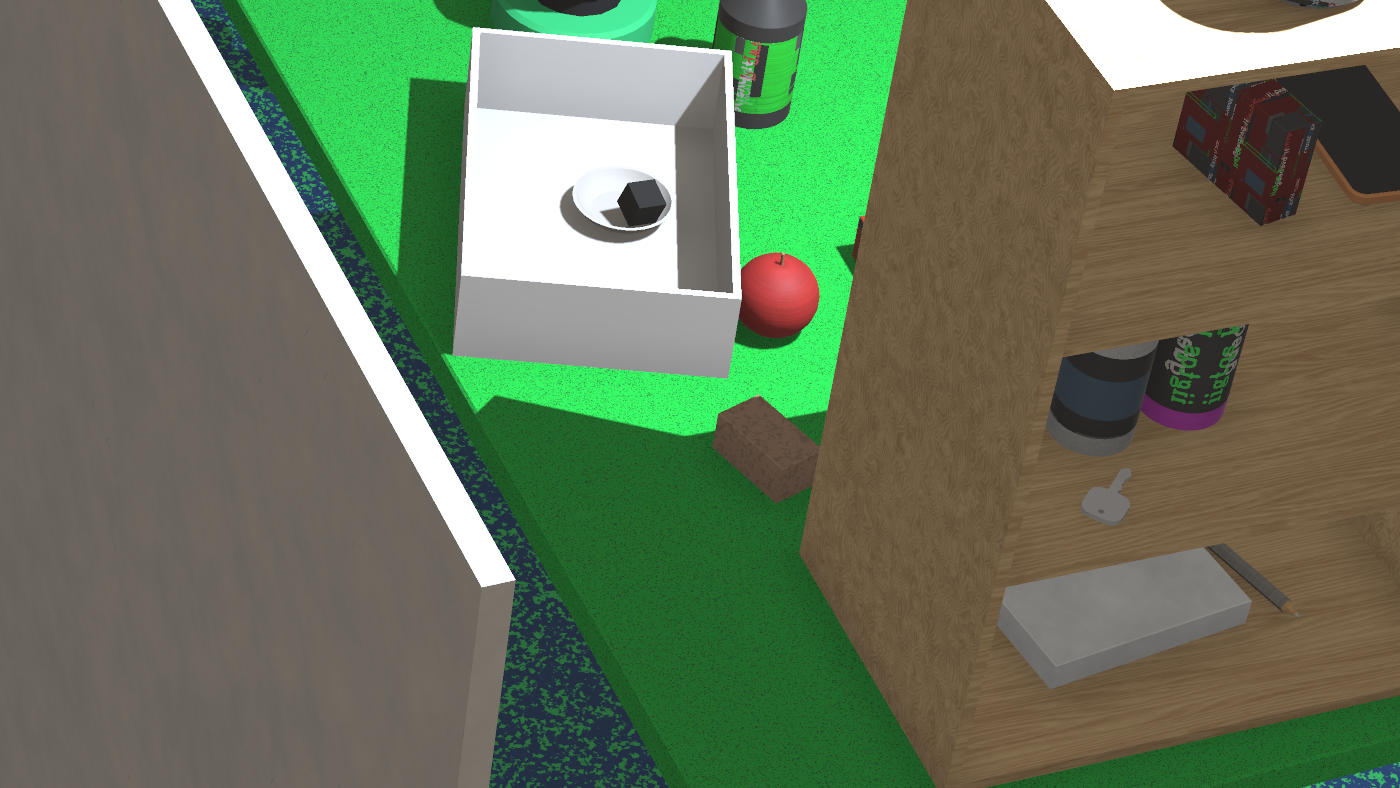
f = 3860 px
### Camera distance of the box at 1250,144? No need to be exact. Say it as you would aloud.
Two hundred thirty-five centimetres.

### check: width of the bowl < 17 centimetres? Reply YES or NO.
YES.

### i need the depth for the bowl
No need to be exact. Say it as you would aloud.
Two hundred ninety-three centimetres.

